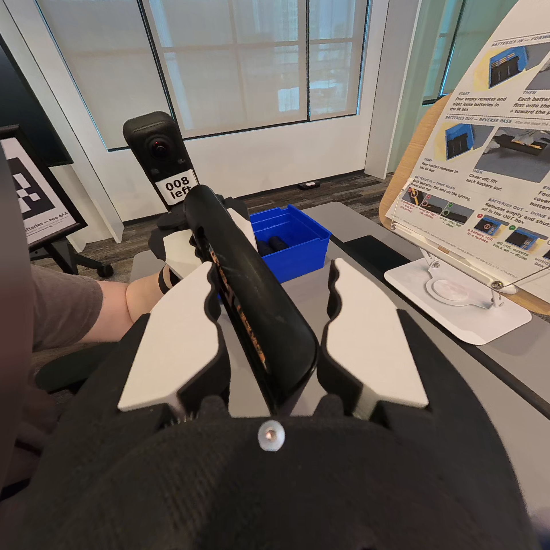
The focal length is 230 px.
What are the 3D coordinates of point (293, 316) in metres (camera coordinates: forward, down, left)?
(0.104, 0.019, -0.008)

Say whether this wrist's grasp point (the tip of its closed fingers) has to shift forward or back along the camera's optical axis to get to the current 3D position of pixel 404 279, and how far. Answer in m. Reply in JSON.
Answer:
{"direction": "forward", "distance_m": 0.388}

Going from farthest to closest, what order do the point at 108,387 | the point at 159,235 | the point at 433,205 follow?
the point at 433,205 > the point at 159,235 > the point at 108,387

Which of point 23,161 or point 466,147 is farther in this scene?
point 23,161

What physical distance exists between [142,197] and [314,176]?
2197 millimetres

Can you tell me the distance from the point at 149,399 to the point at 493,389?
1.558 feet

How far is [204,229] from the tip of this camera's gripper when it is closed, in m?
0.05

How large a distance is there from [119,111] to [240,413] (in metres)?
2.93

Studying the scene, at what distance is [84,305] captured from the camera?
0.36 meters

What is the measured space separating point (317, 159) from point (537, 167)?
10.435 ft

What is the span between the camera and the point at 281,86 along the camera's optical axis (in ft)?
8.49

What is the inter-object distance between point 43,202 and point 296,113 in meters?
2.88

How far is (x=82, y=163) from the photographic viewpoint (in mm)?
2069

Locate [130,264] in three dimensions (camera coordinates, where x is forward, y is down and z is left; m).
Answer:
(2.029, -0.089, 1.271)

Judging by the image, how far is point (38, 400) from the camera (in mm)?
332

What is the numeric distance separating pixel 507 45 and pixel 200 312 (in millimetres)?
548

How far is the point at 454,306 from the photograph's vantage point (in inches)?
18.12

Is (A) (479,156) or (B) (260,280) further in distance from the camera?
(A) (479,156)

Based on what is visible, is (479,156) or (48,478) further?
(479,156)

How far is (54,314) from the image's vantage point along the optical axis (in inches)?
12.72

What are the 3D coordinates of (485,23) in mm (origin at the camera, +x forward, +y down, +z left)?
(3018, -3287, -2759)

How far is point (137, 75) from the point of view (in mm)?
2113

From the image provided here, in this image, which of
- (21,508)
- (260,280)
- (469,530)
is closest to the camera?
(469,530)

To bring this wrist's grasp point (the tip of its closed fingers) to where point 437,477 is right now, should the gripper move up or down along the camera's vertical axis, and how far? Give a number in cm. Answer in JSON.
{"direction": "down", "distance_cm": 4.5}

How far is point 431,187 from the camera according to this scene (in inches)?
16.01

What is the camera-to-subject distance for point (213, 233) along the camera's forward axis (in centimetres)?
14.6

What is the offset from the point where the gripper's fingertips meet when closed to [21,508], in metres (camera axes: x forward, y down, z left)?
(0.123, 0.279, 0.294)
